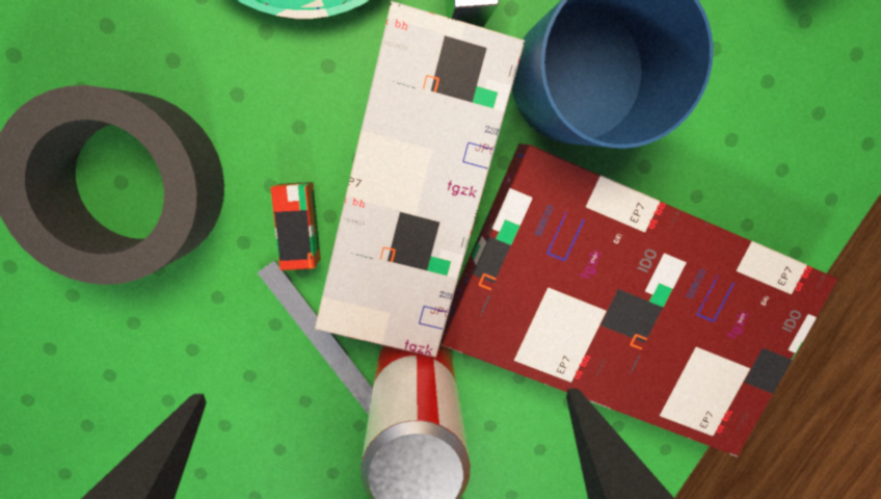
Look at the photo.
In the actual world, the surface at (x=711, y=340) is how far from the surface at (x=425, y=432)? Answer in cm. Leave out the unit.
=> 21
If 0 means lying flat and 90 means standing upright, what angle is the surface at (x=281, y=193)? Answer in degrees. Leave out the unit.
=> 1
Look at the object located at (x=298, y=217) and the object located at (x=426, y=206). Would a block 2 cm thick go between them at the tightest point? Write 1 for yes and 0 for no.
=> 0
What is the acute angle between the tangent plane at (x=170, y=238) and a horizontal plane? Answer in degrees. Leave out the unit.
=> 0
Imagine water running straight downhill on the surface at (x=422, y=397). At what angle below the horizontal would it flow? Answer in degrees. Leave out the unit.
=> 90
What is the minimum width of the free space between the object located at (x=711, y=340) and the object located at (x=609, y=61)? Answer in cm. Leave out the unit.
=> 1
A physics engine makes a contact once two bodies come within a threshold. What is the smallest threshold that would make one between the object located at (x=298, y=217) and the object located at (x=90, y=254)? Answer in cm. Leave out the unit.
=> 4
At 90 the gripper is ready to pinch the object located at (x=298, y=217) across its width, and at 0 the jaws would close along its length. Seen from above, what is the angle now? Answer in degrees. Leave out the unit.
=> 87
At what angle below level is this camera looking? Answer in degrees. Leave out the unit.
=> 78
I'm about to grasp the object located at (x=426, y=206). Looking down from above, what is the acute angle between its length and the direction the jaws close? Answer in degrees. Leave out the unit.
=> 75
